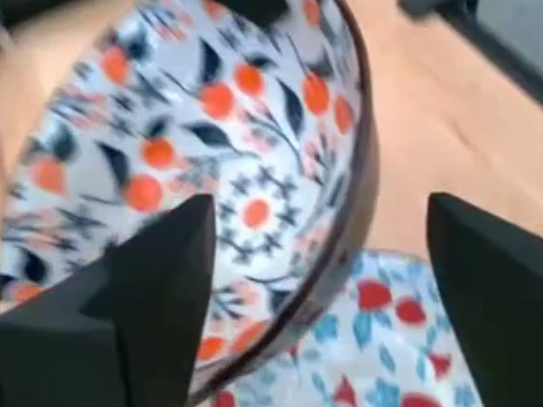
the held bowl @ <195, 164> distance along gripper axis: 6.7 cm
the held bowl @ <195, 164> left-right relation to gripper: Left
